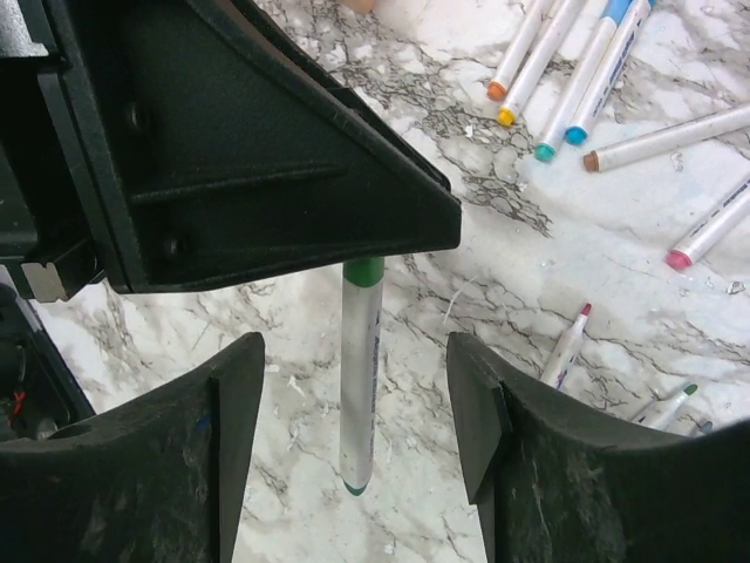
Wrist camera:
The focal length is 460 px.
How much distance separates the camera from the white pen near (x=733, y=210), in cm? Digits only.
24.8
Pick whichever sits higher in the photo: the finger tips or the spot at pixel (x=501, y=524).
The finger tips
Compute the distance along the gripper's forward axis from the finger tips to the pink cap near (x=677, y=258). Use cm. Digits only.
9.0
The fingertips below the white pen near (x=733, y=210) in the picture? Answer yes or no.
Yes
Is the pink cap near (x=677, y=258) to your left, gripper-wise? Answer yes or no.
No
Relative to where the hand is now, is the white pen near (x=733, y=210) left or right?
right
